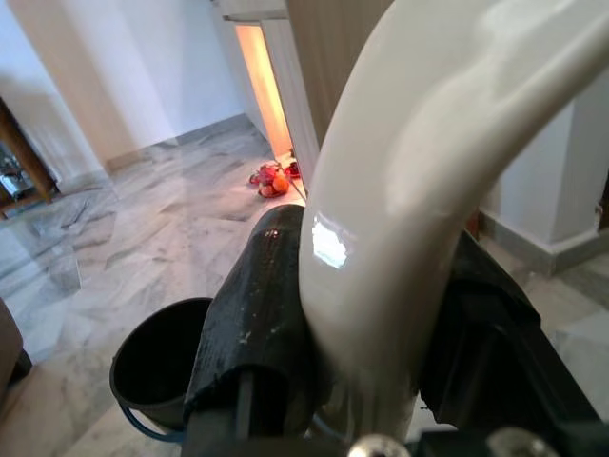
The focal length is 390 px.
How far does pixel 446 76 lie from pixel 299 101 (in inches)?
45.98

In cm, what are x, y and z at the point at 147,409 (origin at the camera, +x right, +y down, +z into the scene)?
(-30.0, 35.5, 73.2)

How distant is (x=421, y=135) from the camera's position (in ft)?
0.259

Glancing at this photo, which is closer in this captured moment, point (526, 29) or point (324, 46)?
point (526, 29)

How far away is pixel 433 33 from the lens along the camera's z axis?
0.076 m

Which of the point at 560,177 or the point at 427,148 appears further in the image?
the point at 560,177

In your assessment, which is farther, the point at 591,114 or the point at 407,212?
the point at 591,114

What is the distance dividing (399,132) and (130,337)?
935 mm

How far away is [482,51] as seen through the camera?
7.1 cm

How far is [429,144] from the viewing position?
7.7 cm

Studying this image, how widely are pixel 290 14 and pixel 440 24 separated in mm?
1013

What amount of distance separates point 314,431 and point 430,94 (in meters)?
0.073

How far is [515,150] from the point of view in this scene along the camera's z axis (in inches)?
2.95

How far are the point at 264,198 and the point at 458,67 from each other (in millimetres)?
1800

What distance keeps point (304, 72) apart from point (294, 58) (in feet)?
0.180

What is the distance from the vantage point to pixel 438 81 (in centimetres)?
7.7

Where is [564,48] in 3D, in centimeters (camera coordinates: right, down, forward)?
(4.3, -2.9, 6.4)

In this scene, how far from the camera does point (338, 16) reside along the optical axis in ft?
3.277

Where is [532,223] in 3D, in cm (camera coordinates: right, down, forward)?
(61.8, 0.1, 105.1)

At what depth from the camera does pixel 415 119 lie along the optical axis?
0.262 feet

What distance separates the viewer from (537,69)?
6.7 centimetres
